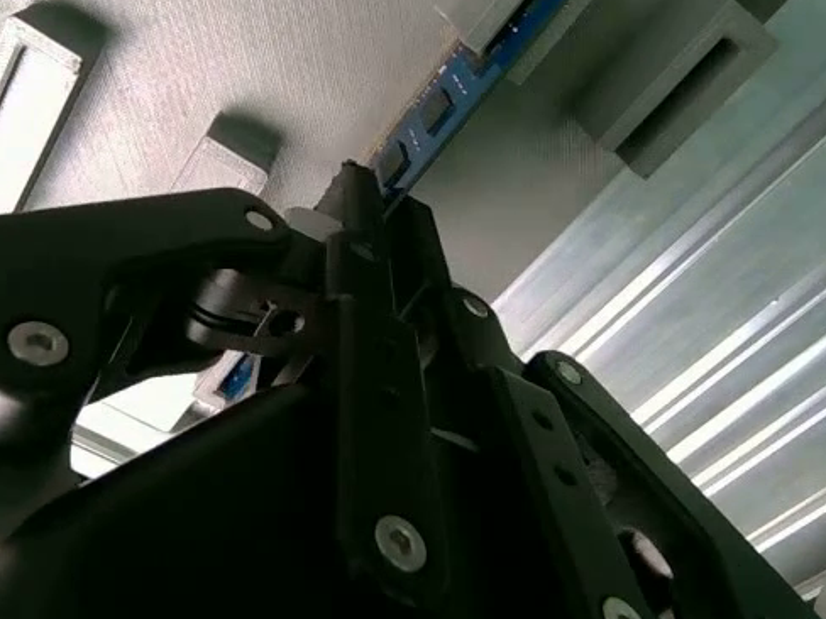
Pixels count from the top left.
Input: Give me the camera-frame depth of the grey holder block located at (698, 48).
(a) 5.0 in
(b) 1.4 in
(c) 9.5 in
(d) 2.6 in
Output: (a) 5.0 in
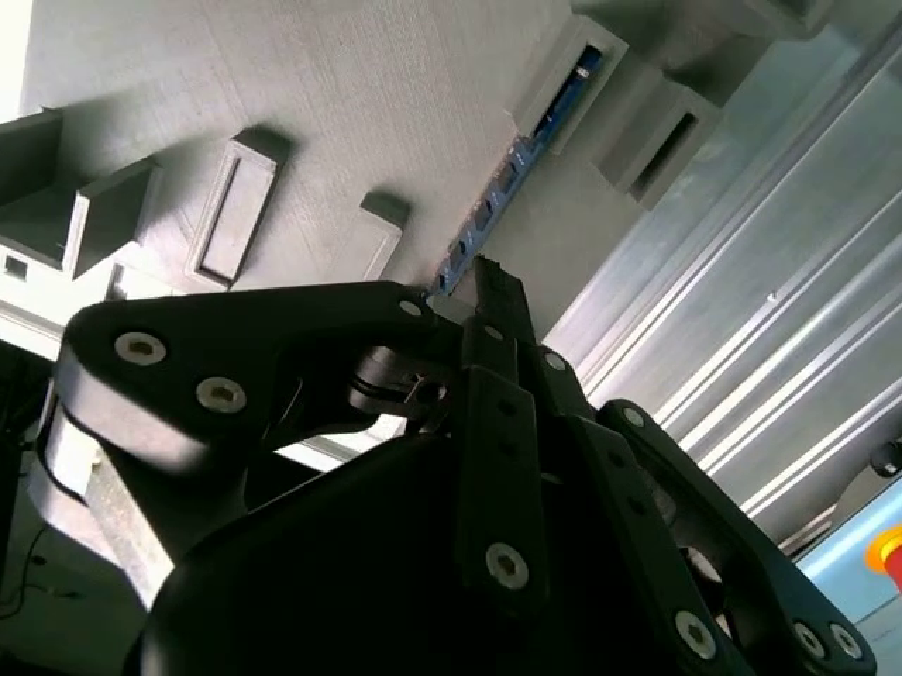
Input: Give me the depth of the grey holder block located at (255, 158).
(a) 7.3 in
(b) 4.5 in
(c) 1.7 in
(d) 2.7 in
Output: (a) 7.3 in
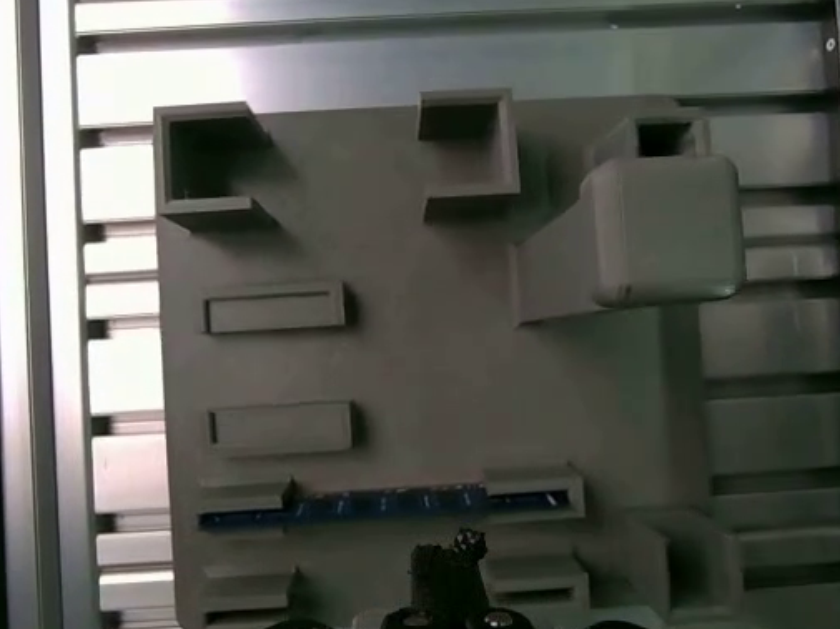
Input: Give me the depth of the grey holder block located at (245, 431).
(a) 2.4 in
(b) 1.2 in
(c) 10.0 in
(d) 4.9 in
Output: (c) 10.0 in
